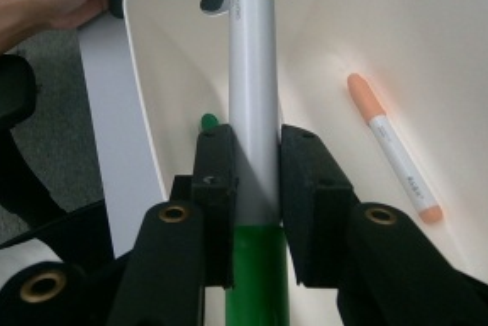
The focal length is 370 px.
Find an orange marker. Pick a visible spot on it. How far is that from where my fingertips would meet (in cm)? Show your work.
Where the fingertips would meet: pixel (247, 149), depth: about 11.2 cm
Orange marker: pixel (393, 146), depth: about 28.5 cm
Forward = object depth - fingertip depth = 28.5 - 11.2 = 17.3 cm
Right of the fingertips: about 12.8 cm
Down from the fingertips: about 0.9 cm
Total distance = sqrt(forward^2 + right^2 + down^2) = sqrt(17.3^2 + 12.8^2 + 0.9^2) = 21.5 cm
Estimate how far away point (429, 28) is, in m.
0.239
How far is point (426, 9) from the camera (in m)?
0.234
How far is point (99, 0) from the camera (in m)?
0.399
